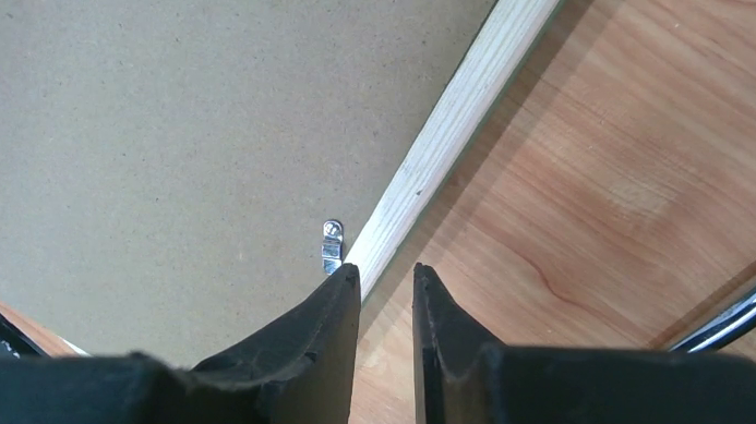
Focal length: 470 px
How far off is the frame rail at (x=466, y=104) from the hand's fingertips? No need to be exact. Answer in a sentence.
Distance from the claw tips to the frame rail at (x=466, y=104) is estimated at 65mm.

